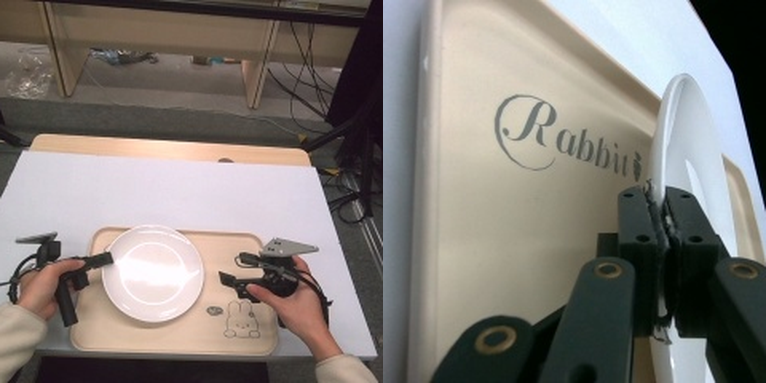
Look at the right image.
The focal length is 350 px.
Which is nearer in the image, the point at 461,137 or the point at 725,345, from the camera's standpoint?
the point at 725,345

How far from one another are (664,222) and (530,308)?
0.181 feet

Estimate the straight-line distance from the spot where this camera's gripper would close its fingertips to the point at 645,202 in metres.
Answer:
0.006

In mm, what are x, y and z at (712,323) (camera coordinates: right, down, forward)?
(30, 29, 72)

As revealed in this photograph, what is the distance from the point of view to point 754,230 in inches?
15.02

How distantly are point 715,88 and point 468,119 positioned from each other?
451 mm

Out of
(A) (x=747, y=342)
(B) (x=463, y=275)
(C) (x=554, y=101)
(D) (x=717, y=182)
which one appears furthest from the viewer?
(D) (x=717, y=182)

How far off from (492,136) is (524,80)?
3.4 centimetres

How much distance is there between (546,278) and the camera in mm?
130

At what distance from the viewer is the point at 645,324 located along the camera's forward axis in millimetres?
81

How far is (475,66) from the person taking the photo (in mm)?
127

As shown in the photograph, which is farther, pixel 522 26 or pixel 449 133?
pixel 522 26

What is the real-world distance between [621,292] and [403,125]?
7.7 centimetres

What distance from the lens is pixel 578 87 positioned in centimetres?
17.8

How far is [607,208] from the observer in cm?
17.5

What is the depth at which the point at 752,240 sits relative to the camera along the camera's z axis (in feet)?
1.24

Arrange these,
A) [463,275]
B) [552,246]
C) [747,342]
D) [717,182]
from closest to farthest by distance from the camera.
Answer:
[747,342]
[463,275]
[552,246]
[717,182]

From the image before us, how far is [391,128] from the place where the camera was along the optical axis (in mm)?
100

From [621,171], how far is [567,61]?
0.213ft

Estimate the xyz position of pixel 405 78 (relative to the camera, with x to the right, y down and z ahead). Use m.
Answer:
(-0.047, -0.032, 0.106)

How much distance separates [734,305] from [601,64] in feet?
0.52

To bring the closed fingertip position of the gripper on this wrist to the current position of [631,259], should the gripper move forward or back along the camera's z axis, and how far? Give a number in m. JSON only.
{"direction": "back", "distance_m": 0.030}

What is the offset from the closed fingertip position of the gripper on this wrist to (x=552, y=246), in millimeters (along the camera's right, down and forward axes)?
(-34, 14, 28)

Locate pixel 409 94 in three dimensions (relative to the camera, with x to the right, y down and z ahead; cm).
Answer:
(-4.6, -2.7, 10.6)

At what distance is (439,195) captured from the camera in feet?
0.35

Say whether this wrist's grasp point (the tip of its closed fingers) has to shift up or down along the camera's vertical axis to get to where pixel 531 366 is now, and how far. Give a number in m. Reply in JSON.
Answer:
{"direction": "down", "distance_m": 0.019}

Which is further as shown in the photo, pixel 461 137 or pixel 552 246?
pixel 552 246
